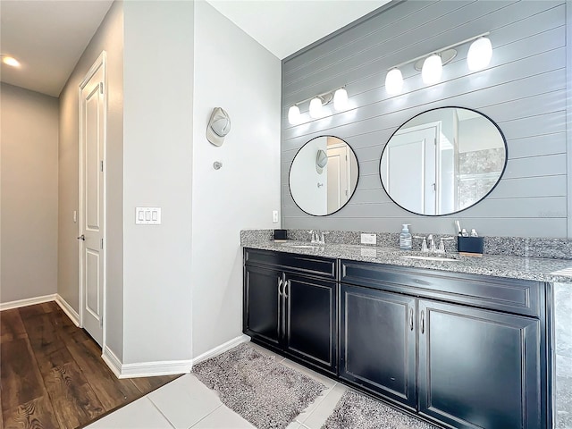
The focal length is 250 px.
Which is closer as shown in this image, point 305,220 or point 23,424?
point 23,424

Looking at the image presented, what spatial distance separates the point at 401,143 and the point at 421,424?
1794mm

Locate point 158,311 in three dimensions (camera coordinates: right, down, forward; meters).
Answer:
(-0.93, 0.71, 1.84)

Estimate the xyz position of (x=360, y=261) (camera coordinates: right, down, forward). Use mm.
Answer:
(461, 290, 1562)

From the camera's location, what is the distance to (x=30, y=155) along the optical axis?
3.21m

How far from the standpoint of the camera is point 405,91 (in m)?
1.96

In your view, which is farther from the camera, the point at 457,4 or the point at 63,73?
the point at 63,73

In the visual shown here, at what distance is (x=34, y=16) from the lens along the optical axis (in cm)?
211

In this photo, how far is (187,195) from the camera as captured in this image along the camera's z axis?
1.88 metres

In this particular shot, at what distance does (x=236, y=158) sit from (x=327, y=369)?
5.86 feet

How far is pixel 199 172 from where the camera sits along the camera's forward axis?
194 cm

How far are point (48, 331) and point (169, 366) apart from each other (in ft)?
5.34

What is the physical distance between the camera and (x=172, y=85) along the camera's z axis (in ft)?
6.10

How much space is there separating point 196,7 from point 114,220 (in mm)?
1725

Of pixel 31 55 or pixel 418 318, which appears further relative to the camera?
pixel 31 55

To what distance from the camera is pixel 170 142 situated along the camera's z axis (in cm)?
186

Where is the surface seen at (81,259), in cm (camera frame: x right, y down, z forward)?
(-206, 46, 255)

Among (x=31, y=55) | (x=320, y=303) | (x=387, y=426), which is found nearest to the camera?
(x=387, y=426)

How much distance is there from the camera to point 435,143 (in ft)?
6.04

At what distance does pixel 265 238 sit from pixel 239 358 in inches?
41.3

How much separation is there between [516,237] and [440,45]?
56.3 inches

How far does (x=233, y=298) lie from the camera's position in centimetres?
221

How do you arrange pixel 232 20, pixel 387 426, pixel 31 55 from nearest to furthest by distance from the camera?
pixel 387 426, pixel 232 20, pixel 31 55
